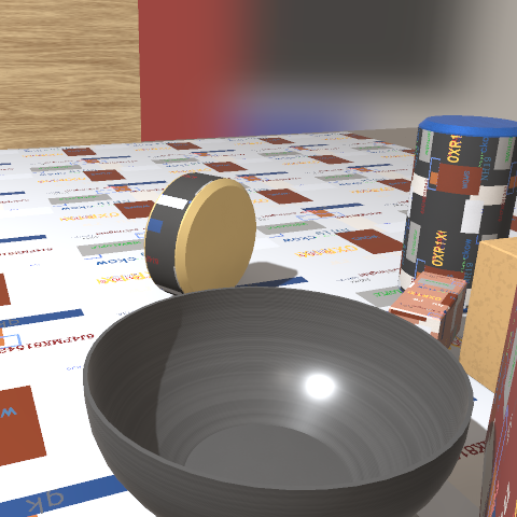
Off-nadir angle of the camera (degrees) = 70
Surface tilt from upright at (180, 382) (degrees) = 42
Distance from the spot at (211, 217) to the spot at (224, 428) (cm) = 14.9
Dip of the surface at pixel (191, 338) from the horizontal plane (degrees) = 70
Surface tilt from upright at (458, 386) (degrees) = 3
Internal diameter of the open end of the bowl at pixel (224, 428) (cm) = 13.9
